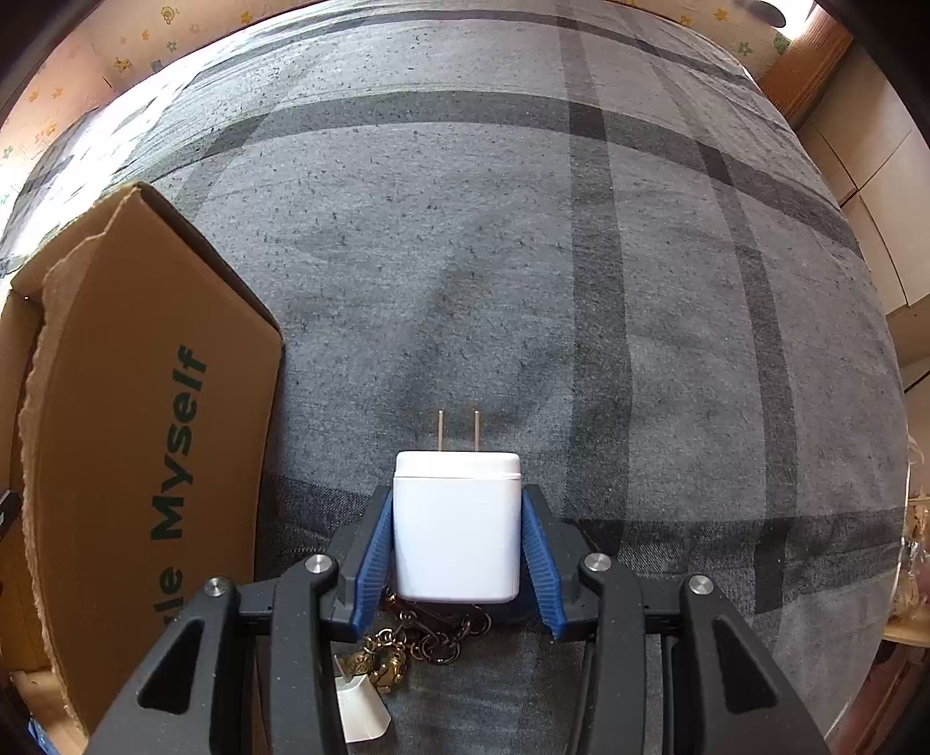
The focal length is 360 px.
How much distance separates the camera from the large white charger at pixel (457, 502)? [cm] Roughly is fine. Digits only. 11
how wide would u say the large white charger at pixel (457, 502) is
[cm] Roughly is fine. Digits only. 4
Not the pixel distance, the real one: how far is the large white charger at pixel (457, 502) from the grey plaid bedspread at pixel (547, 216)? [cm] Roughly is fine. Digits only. 16
